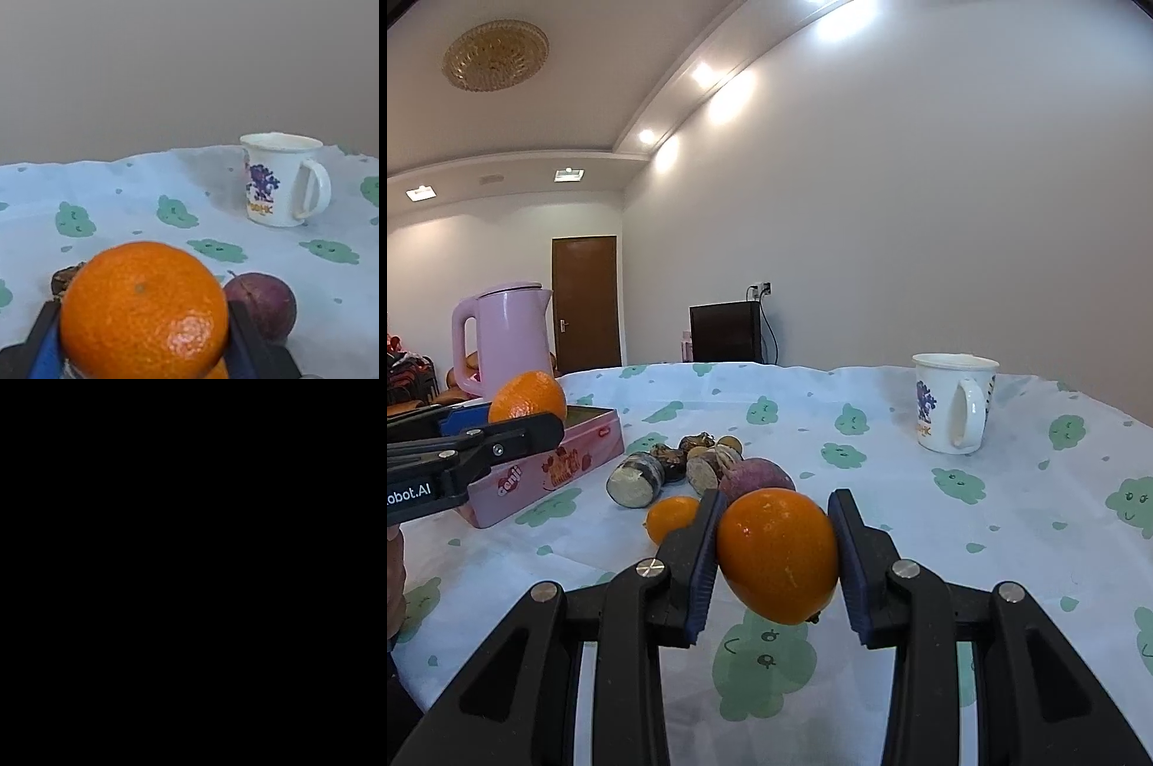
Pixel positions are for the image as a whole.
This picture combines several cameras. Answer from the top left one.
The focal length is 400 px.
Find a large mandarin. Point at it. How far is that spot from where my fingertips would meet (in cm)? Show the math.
Where the fingertips would meet: pixel (143, 314), depth ≈ 13.1 cm
Large mandarin: pixel (144, 322), depth ≈ 9.5 cm
Forward = object depth − fingertip depth = 9.5 − 13.1 = -3.6 cm
Right of the fingertips ≈ 0.0 cm
Down from the fingertips ≈ -0.8 cm
Total distance = √(forward² + right² + down²) = √((-3.6)² + 0.0² + (-0.8)²) = 3.7 cm
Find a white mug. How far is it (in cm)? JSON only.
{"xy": [279, 181], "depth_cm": 42.1}
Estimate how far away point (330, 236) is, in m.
0.406
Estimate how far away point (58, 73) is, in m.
1.473
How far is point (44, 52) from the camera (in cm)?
146.2
